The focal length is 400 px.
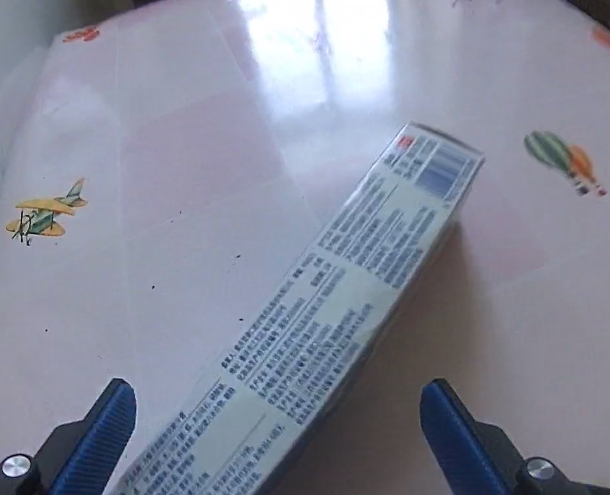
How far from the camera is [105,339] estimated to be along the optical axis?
0.583ft

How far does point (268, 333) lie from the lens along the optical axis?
120 millimetres

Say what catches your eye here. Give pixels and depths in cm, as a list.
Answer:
- toothpaste box (306, 365): 11.2 cm

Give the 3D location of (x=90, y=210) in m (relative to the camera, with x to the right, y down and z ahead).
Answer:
(-0.135, -0.026, 0.228)

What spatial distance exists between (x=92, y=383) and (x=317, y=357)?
0.402 feet

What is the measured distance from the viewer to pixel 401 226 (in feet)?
0.435

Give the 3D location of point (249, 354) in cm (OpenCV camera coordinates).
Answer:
(-1.6, 3.2, 11.7)

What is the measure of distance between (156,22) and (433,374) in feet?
1.422

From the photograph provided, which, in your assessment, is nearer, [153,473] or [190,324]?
[153,473]

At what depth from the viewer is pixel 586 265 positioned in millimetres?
162

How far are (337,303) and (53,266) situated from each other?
0.183 metres

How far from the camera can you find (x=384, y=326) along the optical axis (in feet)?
0.387

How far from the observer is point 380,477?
0.428ft

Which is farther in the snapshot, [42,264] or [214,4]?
[214,4]

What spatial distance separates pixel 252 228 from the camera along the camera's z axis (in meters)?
0.200

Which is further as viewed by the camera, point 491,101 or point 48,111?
point 48,111

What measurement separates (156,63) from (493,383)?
348 millimetres

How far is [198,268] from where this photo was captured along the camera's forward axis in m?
0.192
